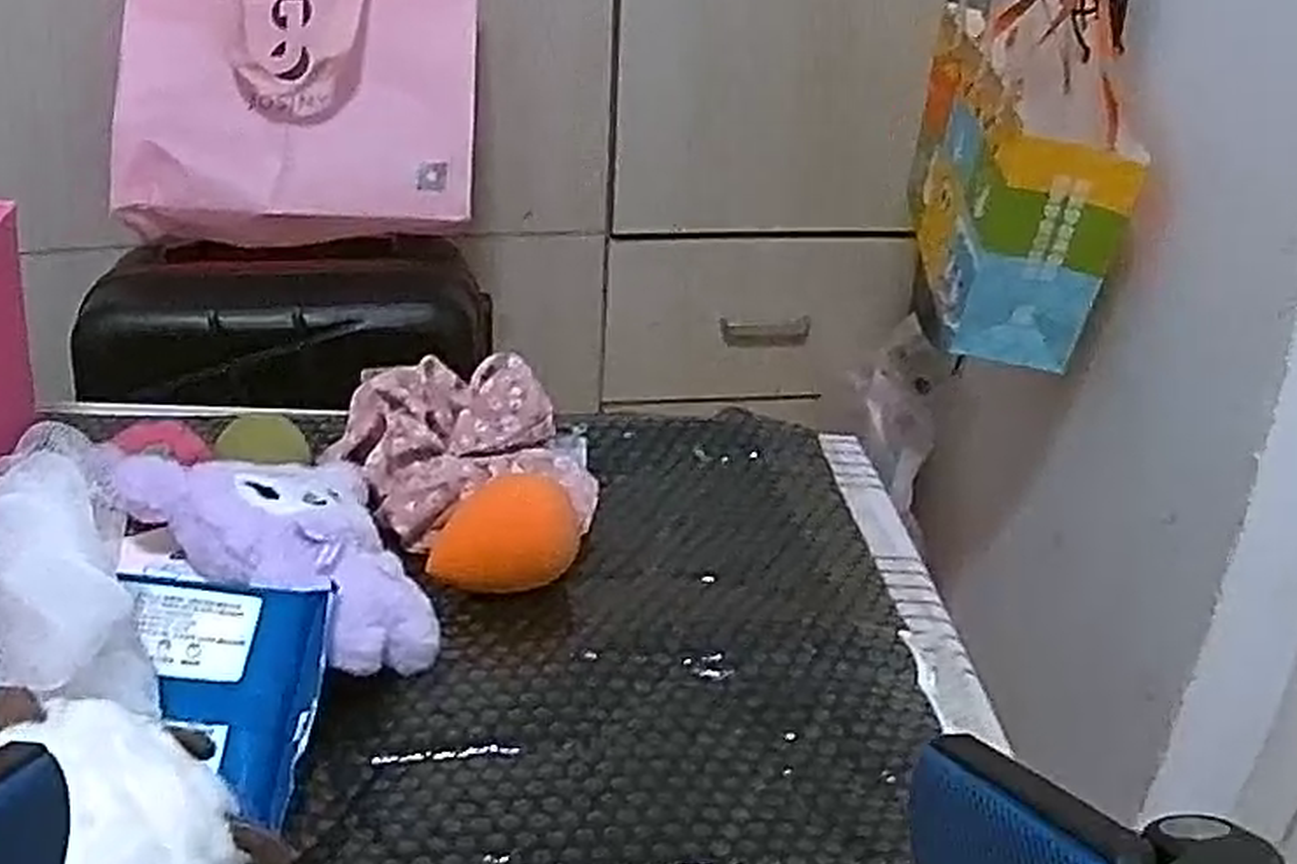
Question: Which side of the purple plush, right or left as the camera sees it, would you poke so that it slides farther from the orange sponge?
A) right B) left
Answer: A

Question: Which of the purple plush or the orange sponge does not have the other one to its left, from the camera's view?
A) the purple plush B) the orange sponge
Answer: A

